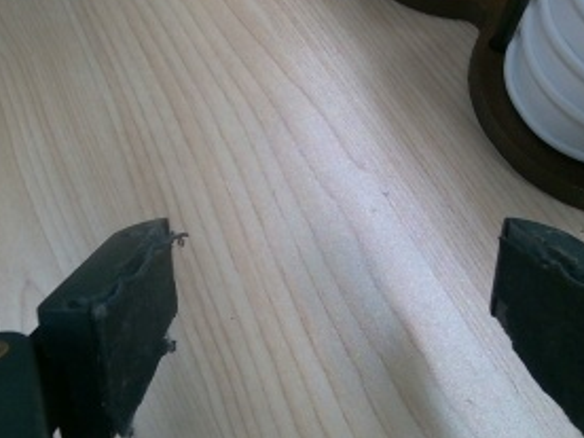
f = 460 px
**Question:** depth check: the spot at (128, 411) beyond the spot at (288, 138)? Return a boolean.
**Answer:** false

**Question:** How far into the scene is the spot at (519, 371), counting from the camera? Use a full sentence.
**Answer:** The spot at (519, 371) is at a depth of 14.1 centimeters.

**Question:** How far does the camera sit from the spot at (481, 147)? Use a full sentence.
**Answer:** The distance between the lens and the spot at (481, 147) is 17.1 centimeters.

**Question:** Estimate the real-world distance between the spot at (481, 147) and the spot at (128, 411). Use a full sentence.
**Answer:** A string stretched from the spot at (481, 147) to the spot at (128, 411) would measure 14.9 centimeters.

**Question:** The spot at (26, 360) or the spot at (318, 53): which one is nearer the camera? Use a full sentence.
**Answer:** In the depth comparison of the spot at (26, 360) and the spot at (318, 53), the closer one is the spot at (26, 360).

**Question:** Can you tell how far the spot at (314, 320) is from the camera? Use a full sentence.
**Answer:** Looking through the camera, the spot at (314, 320) is about 15.2 centimeters away.

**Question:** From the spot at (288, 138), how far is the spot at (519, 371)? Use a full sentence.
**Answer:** The direct distance between the spot at (288, 138) and the spot at (519, 371) works out to 11.3 centimeters.

